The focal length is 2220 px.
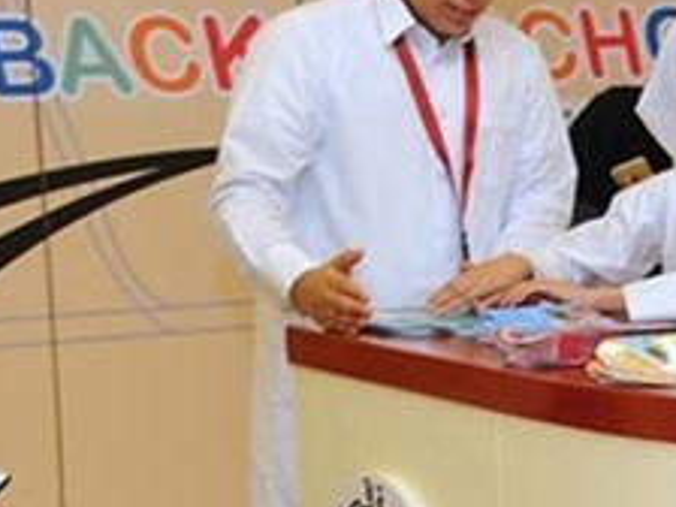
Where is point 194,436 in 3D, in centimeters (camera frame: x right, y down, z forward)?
(-34, 44, 535)

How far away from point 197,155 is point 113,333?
47 cm

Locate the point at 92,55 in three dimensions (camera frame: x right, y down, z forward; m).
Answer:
(-0.57, -0.46, 5.23)

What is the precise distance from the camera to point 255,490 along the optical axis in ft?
11.6

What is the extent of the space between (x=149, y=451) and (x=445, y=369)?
8.46 ft

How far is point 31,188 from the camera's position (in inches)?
204

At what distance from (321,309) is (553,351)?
0.56 meters

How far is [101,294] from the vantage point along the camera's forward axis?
5.26 metres

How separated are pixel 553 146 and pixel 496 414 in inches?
41.7

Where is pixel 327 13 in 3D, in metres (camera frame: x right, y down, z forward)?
(-0.02, -0.38, 3.53)

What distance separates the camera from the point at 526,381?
8.58 feet

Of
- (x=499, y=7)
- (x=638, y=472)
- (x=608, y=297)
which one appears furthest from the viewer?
(x=499, y=7)

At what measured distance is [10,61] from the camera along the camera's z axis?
16.9 feet

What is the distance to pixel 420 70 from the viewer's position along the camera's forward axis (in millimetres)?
3537

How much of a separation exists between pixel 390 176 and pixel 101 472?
1.96 meters

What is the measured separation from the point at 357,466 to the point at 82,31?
92.0 inches

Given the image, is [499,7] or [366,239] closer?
[366,239]

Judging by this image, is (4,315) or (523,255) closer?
(523,255)

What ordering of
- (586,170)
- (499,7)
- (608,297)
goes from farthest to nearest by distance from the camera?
1. (499,7)
2. (586,170)
3. (608,297)

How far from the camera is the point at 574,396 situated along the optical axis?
2.52 m

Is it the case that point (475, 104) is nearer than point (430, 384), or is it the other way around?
point (430, 384)

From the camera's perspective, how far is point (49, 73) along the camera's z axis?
5.20m

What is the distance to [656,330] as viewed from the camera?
118 inches
